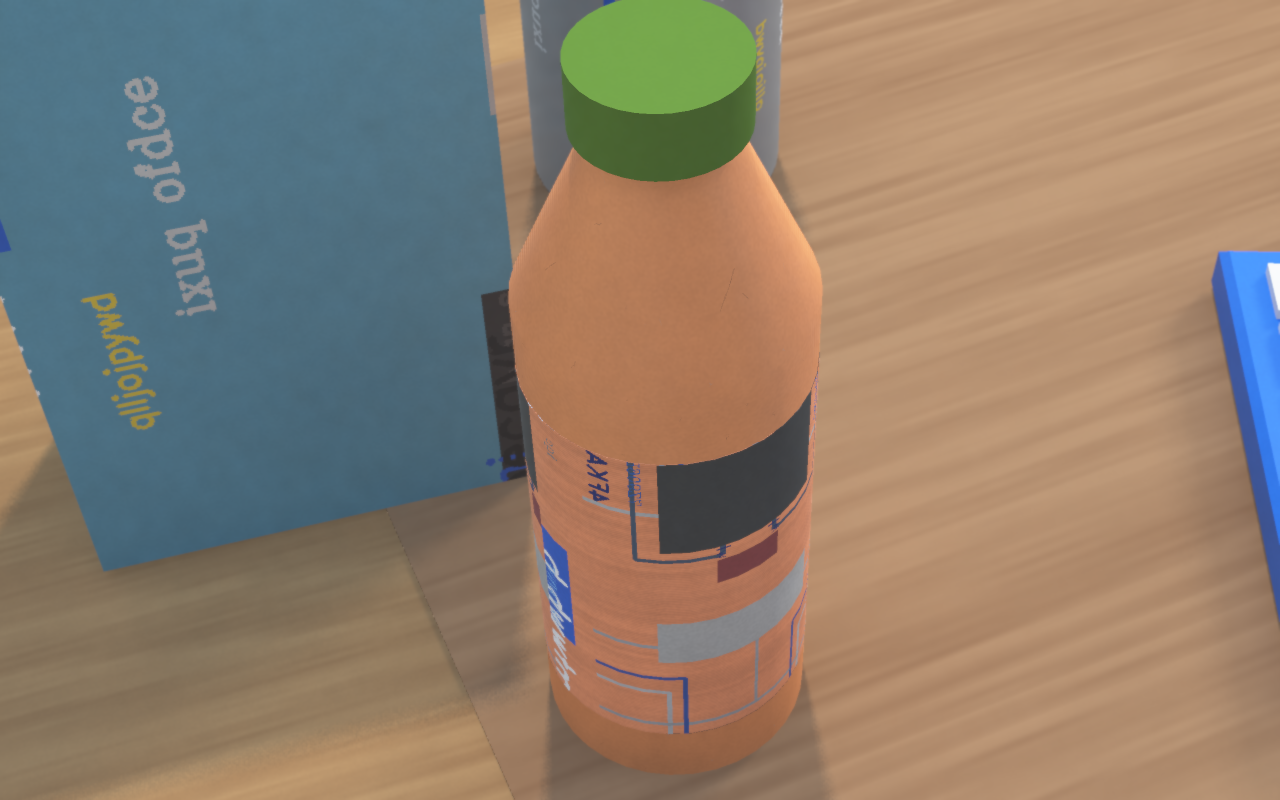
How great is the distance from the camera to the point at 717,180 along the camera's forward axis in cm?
30.0

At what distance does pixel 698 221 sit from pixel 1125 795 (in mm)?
163

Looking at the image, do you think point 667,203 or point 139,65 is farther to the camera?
point 139,65

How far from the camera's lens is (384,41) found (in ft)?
1.158

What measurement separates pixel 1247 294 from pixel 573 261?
0.723 feet

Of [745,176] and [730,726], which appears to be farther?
[730,726]

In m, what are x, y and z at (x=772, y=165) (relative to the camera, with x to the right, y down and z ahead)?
(0.035, -0.062, 0.512)

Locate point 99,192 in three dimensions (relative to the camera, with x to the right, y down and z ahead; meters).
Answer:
(-0.101, -0.039, 0.360)

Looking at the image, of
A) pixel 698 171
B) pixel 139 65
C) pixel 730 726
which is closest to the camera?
pixel 698 171

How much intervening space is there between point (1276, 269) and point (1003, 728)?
0.143 m

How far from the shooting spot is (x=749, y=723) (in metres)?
0.387

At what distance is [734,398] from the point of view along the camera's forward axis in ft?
1.033

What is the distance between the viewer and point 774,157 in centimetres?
51.2

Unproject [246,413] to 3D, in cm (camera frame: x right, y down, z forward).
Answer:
(-8.4, 0.3, 41.0)

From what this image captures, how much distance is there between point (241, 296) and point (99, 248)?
3.1 cm

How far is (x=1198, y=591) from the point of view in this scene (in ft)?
1.381

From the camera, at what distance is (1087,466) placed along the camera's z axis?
1.464 ft

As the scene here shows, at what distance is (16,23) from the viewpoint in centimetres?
33.0

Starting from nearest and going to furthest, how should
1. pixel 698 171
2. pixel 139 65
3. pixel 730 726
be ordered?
1. pixel 698 171
2. pixel 139 65
3. pixel 730 726

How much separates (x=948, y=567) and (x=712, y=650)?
0.085 m

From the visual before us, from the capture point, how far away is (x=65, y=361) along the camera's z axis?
38.6 centimetres

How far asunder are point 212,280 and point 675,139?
13.1 cm

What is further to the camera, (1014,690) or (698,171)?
(1014,690)
